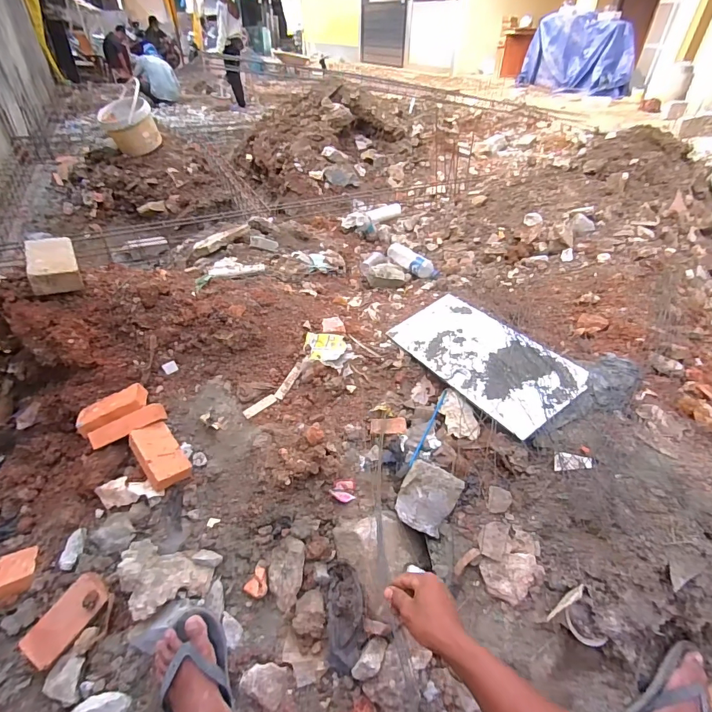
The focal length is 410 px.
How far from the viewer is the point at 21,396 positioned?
1316mm

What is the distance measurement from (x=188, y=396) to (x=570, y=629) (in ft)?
3.22

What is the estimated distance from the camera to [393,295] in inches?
59.08

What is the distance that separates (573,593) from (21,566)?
3.827ft

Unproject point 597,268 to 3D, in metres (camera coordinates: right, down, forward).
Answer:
(0.761, -0.277, 1.285)

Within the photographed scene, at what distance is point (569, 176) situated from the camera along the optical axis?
5.708ft

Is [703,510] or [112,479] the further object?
[112,479]

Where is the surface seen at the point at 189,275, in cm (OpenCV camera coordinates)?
(-63.1, -30.6, 154.4)

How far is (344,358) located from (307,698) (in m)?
0.73

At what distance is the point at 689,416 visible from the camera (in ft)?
2.99

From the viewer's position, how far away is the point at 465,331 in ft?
3.75

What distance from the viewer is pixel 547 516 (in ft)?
2.67

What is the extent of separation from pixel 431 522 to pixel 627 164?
179.3 cm

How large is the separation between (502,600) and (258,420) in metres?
0.65

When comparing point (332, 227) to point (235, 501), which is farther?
point (332, 227)

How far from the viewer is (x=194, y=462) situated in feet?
3.15

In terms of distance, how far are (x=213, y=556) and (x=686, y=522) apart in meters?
0.90

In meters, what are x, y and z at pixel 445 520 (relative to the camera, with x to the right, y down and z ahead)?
(0.192, 0.355, 0.882)

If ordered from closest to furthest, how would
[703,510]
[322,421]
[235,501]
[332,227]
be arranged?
[703,510], [235,501], [322,421], [332,227]

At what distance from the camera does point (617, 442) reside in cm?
82.1

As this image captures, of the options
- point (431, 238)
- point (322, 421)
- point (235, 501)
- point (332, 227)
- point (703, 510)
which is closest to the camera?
point (703, 510)

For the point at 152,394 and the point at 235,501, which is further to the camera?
the point at 152,394

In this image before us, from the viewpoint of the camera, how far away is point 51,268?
103.6 centimetres
